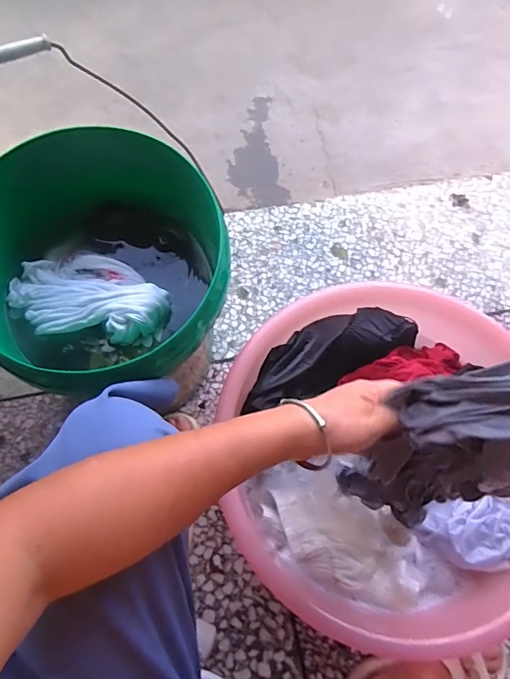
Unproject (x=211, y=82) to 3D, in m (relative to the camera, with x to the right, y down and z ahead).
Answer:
(-0.108, -0.607, 1.108)

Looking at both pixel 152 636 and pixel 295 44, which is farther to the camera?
pixel 295 44

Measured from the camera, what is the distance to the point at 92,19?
45.17 inches

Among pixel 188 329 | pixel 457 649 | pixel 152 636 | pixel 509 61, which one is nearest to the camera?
pixel 152 636

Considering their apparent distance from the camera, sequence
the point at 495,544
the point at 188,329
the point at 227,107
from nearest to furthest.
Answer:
the point at 188,329
the point at 495,544
the point at 227,107

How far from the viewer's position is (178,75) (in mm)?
1102

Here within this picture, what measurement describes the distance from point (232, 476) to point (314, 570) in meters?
0.412

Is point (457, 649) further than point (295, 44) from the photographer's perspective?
No

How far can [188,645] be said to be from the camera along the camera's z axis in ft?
1.352

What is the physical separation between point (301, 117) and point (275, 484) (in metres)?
0.818

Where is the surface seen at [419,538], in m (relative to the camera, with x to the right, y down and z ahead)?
(0.234, 0.289, 0.687)

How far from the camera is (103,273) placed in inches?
24.59

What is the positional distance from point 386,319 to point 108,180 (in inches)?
18.02

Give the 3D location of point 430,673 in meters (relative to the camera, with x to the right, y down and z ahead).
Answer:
(0.232, 0.449, 0.634)

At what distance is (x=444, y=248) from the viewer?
0.973m

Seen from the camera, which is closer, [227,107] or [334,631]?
[334,631]

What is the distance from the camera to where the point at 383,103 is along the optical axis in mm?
1131

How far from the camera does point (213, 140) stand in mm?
1031

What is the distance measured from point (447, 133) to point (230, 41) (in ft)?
1.849

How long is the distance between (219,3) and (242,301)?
2.773 feet

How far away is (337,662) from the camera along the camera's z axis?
2.314 feet

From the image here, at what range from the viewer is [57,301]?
0.587 metres

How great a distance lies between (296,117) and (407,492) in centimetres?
87.5
